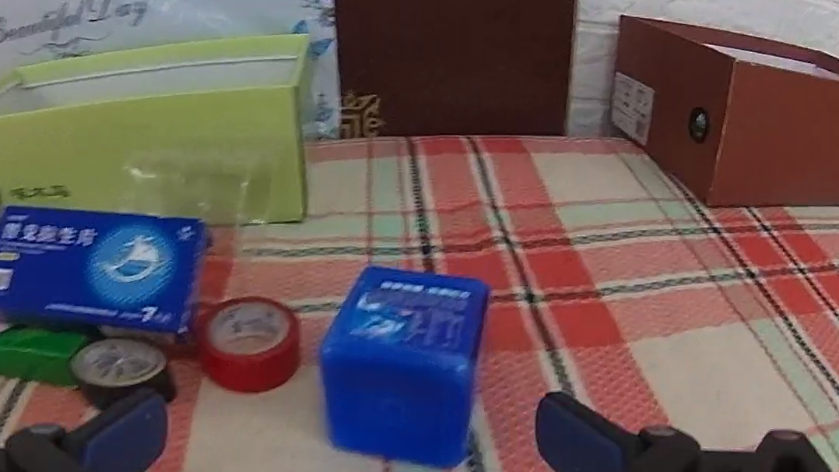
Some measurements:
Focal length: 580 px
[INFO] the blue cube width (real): 53 mm
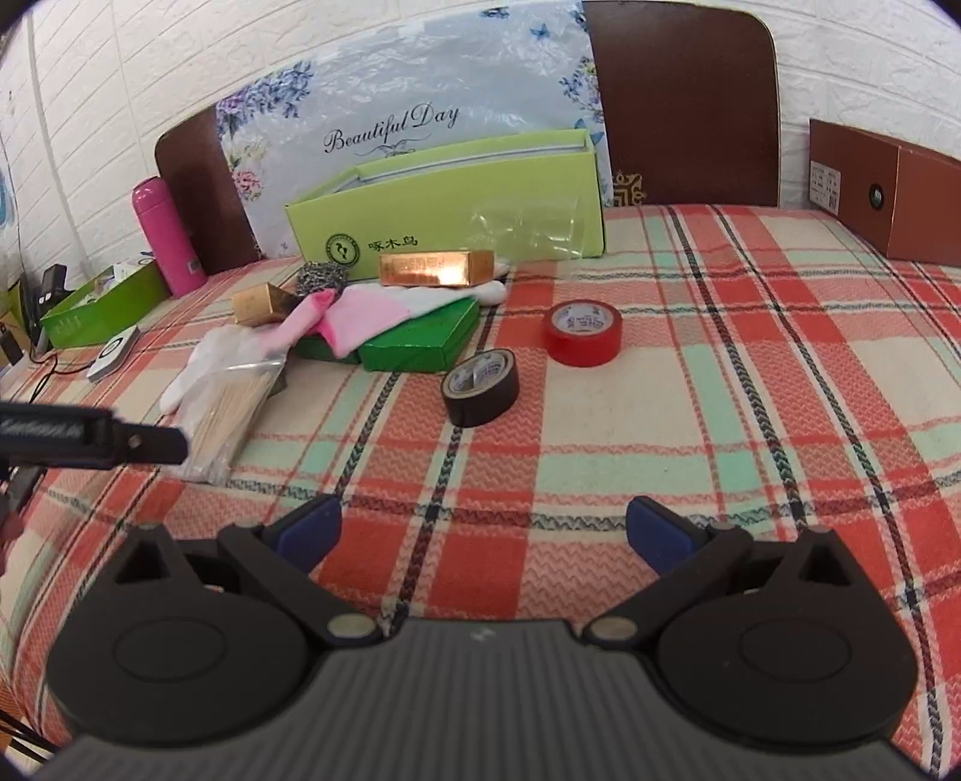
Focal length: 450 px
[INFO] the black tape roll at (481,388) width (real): 41 mm
